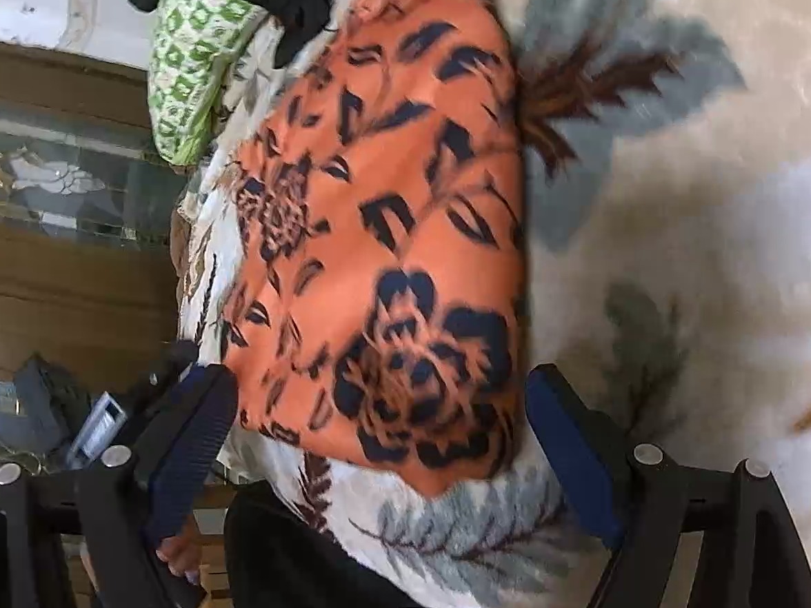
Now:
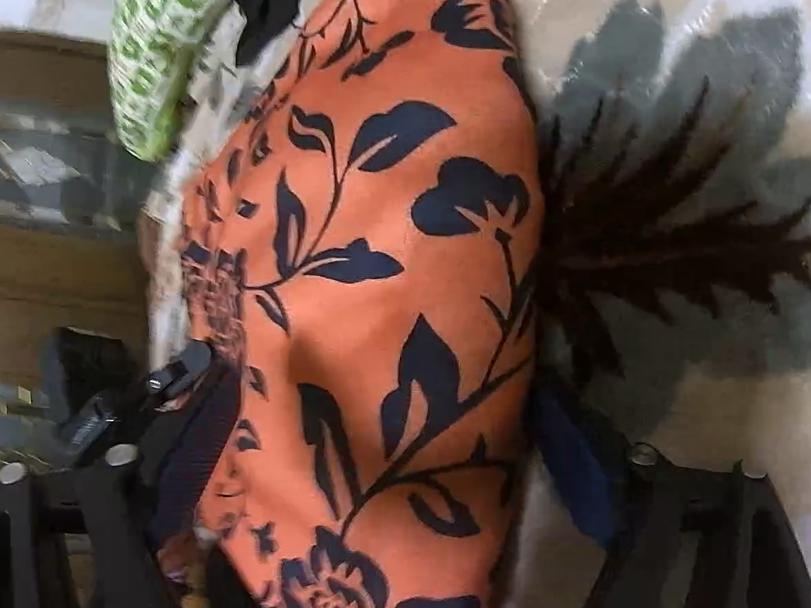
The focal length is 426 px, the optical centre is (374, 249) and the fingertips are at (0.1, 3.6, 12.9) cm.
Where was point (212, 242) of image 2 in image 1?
[270, 171]
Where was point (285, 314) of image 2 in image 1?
[348, 168]
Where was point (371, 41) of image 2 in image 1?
[402, 5]
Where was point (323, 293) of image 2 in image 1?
[377, 141]
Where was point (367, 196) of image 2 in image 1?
[406, 75]
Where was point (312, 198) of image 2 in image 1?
[367, 91]
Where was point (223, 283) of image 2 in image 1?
[284, 188]
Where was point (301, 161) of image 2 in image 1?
[357, 73]
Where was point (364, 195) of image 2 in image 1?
[404, 75]
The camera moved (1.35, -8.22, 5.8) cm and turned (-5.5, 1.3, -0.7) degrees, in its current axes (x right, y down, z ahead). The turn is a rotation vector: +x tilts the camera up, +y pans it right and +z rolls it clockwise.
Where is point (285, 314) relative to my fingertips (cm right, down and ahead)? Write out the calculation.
In image 1: (348, 168)
Lens distortion: small
Corrected for the turn = (348, 168) rotated by (5.5, -1.3, 0.7) degrees = (339, 124)
Parallax in y = 124 - 314 = -190 px
Pixels from centre = 124 - 249 = -125 px
Depth = (focal length * move down - pixels from centre * move ahead) / parallax = (426 * (-8.22) - (-125) * 5.8) / (-190) = (-3501.72 - (-725)) / (-190) = -2776.72 / (-190) = 14.6 cm
Right of the camera = (x - centre x) * depth / focal length = (285 - 374) * 14.6 / 426 = -3.1 cm
Down from the camera = (y - centre y) * depth / focal length = (314 - 249) * 14.6 / 426 = 2.2 cm
From the fingertips = (right, down, depth) - fingertips = (-3.1, 2.2, 14.6) - (0.1, 3.6, 12.9) = (-3.2, -1.4, 1.7) cm
Between the fingers? no
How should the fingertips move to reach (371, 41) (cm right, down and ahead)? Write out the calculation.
In image 1: (402, 5)
Lens distortion: too large to triangulate
Depth ~ 13.5 cm
Right of the camera ~ -0.1 cm
Down from the camera ~ -7.2 cm
From the fingertips = (right, down, depth) - fingertips = (-0.1, -7.2, 13.5) - (0.1, 3.6, 12.9) = (-0.2, -10.8, 0.6) cm
Between the fingers? no
